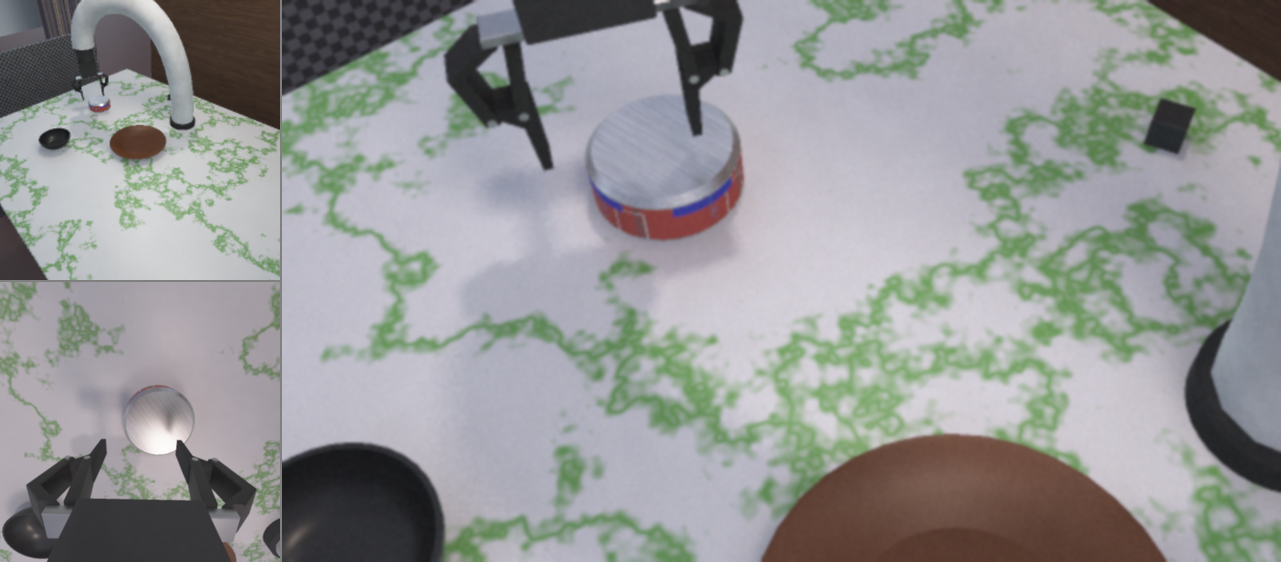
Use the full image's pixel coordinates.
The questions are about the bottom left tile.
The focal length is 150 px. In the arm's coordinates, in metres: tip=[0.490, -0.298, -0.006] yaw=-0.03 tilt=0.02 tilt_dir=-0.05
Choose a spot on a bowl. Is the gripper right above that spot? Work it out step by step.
Bowl: pixel (27, 535)
Spot straight below the gripper: (140, 437)
Offset right in the picture ≈ -0.190 m
Offset up in the picture ≈ -0.196 m
Picture right, in the arm's axes = (cos(yaw), sin(yaw)) = (cos(-0.03), sin(-0.03)) = (1.000, -0.030)
Picture up, in the arm's axes = (-sin(yaw), cos(yaw)) = (0.030, 1.000)
Move = offset right × picture right + offset up × picture up = -0.190 × (1.000, -0.030) + (-0.196) × (0.030, 1.000) = (-0.196, -0.190) m
New position = tip + move = (0.490, -0.298) + (-0.196, -0.190) = (0.294, -0.488) m
Length of the move = √((-0.196)² + (-0.190)²) = 0.273 m
Lined up (within 0.02 m)? 0.273 ≥ 0.02, so no
